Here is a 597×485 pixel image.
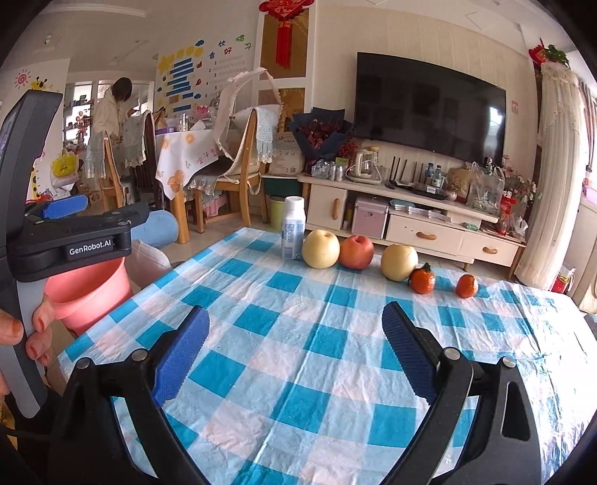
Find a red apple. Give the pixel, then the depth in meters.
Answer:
(356,252), 0.456 meters

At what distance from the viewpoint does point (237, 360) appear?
0.262 meters

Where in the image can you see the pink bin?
(90, 295)

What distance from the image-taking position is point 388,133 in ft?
4.563

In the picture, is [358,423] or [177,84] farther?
[177,84]

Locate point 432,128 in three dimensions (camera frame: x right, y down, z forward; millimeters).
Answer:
(974, -814, 1254)

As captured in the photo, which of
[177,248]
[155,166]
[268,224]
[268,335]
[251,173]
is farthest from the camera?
[268,224]

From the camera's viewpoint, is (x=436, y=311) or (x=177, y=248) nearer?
(x=436, y=311)

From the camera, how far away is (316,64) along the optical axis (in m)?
1.374

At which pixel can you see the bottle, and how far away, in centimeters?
(294, 233), 47.8 centimeters

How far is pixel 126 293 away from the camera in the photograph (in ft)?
1.134

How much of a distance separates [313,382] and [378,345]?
11.5 cm

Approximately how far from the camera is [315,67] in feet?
4.548

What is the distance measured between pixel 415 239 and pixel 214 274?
1.325m

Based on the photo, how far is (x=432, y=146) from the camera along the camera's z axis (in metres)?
1.312

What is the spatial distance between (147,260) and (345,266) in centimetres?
45.5

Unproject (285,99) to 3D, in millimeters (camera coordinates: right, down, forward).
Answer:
(-74, -1152, 1563)

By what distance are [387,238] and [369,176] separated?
0.426m

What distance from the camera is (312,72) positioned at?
1.401m

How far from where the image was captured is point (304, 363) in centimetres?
26.7
